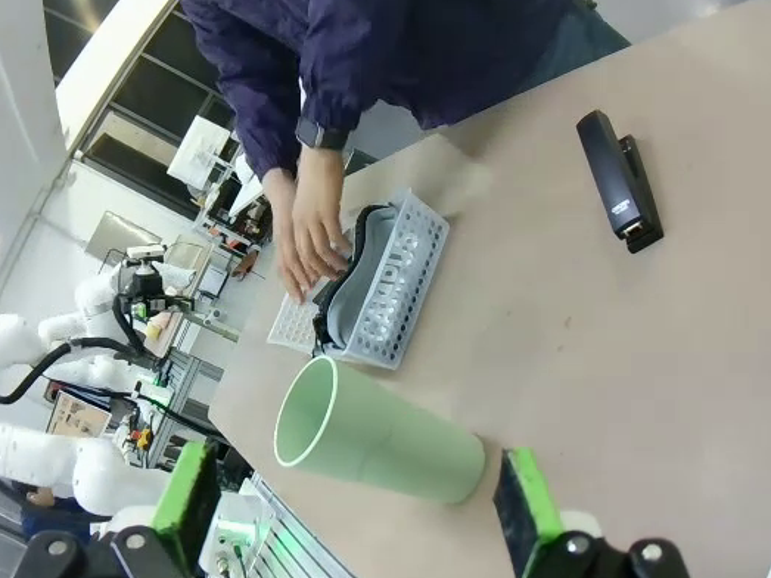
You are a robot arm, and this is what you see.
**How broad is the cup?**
Looks like 7.2 cm.

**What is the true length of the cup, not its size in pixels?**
17.3 cm or so.

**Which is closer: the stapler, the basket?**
Pretty sure it's the stapler.

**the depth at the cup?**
The depth is 36.7 cm.

